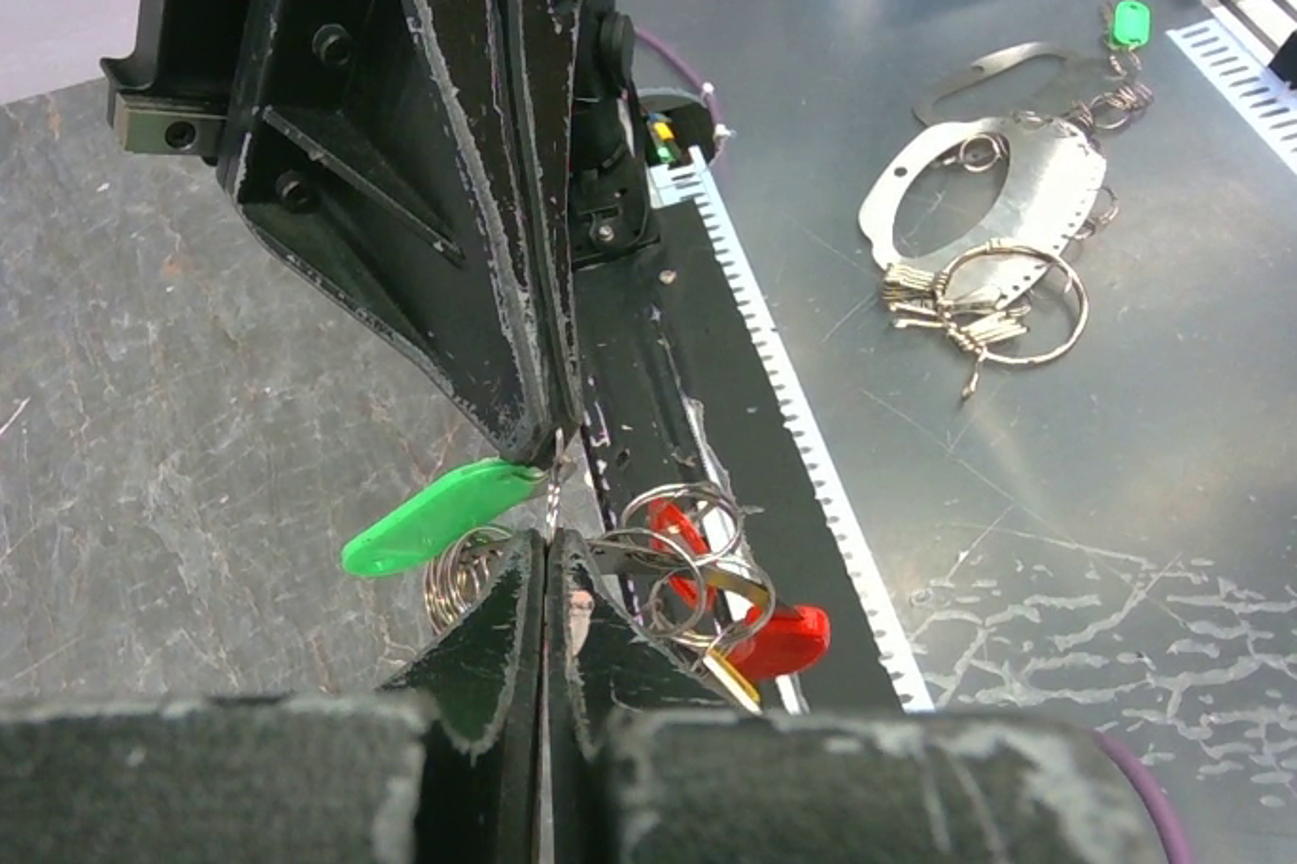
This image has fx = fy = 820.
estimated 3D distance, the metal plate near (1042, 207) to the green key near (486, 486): 19.5 inches
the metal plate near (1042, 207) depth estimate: 19.8 inches
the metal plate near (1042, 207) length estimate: 5.7 inches
